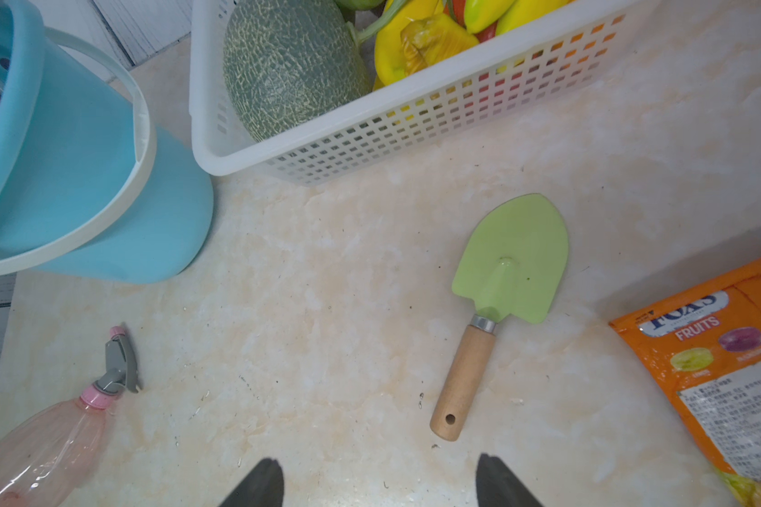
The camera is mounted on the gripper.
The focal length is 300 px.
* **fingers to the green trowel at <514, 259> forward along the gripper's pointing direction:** 6.0 in
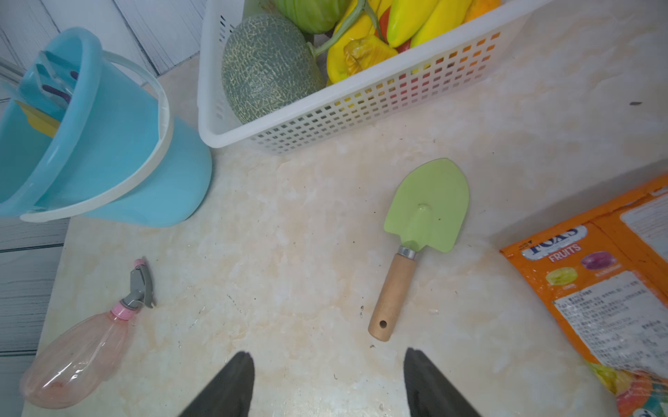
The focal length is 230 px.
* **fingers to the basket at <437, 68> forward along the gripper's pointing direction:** 7.3 in
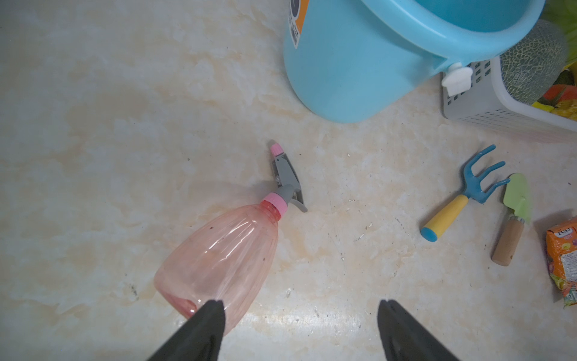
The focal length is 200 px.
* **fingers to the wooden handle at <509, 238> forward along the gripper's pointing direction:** 8.2 in
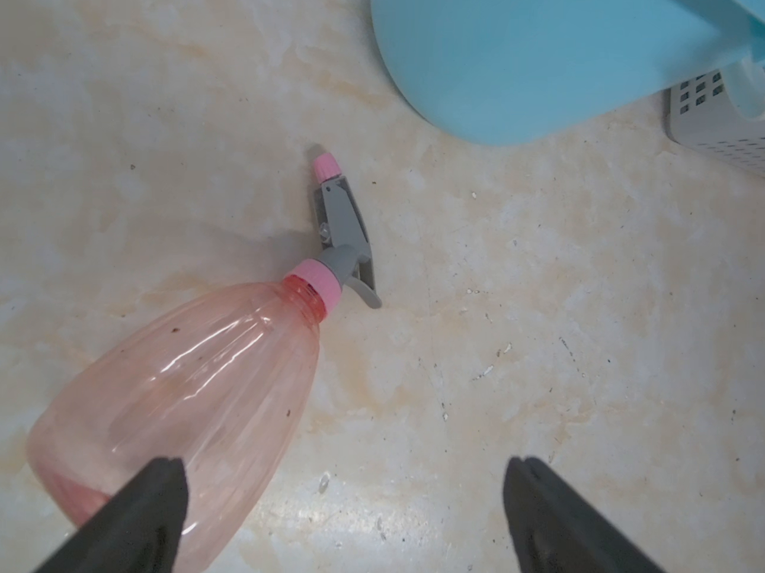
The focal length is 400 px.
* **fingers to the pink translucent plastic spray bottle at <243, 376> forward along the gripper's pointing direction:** 2.6 in
